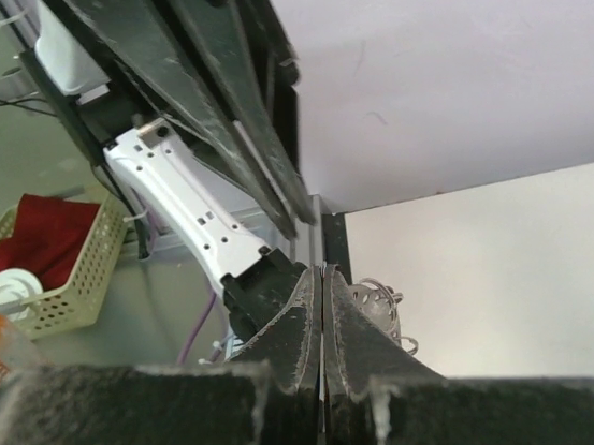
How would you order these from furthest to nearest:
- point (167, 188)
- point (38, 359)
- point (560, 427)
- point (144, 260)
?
point (144, 260) → point (38, 359) → point (167, 188) → point (560, 427)

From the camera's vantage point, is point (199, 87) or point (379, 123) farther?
point (379, 123)

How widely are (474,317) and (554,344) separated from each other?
0.087 m

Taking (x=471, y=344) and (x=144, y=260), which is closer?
(x=471, y=344)

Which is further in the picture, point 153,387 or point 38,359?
point 38,359

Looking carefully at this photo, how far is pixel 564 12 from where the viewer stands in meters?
0.590

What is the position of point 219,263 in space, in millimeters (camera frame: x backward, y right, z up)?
(-448, -73, -39)

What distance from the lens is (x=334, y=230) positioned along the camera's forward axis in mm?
704

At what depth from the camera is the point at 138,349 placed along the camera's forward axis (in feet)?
2.028

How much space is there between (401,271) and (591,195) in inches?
11.33

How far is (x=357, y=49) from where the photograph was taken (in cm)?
62.9

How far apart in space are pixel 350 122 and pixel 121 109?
1.086 feet

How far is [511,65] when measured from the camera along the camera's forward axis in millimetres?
635

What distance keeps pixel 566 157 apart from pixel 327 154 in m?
0.389

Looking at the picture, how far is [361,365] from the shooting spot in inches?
2.99

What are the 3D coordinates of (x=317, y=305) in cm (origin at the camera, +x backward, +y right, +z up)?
(-11.1, 0.5, -2.0)

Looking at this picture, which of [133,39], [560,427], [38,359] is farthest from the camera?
[38,359]

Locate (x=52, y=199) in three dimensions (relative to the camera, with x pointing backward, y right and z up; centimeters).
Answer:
(-81.6, -41.7, 3.8)

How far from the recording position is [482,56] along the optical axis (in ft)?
2.061

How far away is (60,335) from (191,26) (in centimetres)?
65.1

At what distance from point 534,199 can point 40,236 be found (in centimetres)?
77.6

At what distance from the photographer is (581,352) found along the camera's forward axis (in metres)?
0.450

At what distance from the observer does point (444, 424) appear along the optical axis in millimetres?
30
